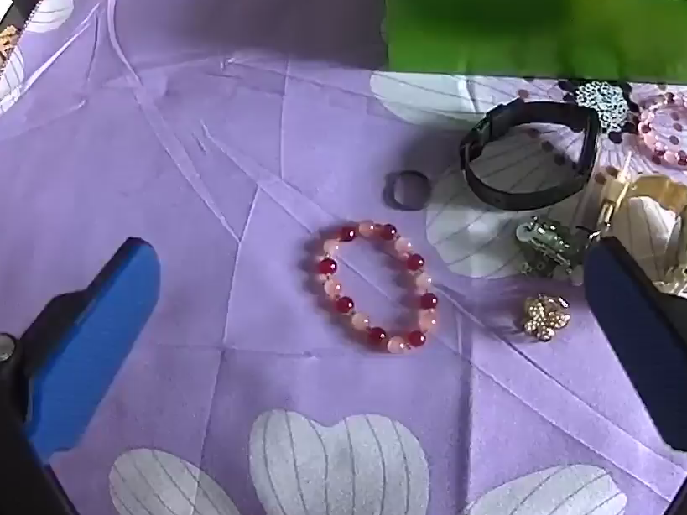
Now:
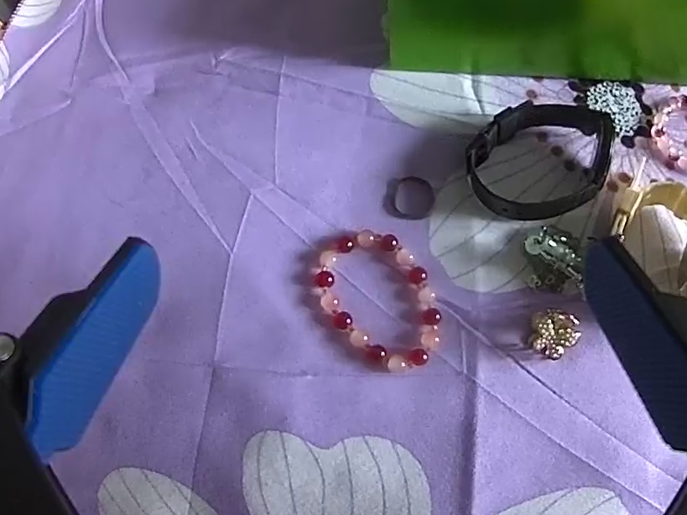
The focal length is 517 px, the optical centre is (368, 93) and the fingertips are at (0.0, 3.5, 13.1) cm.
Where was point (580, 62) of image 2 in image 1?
[569, 62]
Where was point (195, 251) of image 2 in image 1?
[204, 241]
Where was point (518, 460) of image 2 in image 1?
[512, 438]
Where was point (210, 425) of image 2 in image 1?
[219, 405]
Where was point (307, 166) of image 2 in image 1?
[311, 160]
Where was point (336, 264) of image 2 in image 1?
[338, 252]
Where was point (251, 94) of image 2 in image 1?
[258, 94]
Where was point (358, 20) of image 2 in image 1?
[359, 24]
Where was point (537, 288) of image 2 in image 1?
[528, 274]
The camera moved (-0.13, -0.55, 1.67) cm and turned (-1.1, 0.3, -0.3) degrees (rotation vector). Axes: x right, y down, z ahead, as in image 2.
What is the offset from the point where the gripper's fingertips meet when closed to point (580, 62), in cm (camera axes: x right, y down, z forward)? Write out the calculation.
In image 1: (569, 62)
Lens distortion: too large to triangulate
Depth: about 26.0 cm
Right of the camera: about 11.4 cm
Down from the camera: about -1.6 cm
From the fingertips = (right, down, depth) - fingertips = (11.4, -1.6, 26.0) - (0.0, 3.5, 13.1) = (11.4, -5.1, 12.9) cm
Is that point where the fingertips would close? no
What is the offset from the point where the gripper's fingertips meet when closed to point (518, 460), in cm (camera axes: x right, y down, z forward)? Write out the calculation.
In image 1: (512, 438)
Lens distortion: too large to triangulate
Depth: about 16.6 cm
Right of the camera: about 6.2 cm
Down from the camera: about 15.2 cm
From the fingertips = (right, down, depth) - fingertips = (6.2, 15.2, 16.6) - (0.0, 3.5, 13.1) = (6.2, 11.7, 3.5) cm
Is that point where the fingertips would close? no
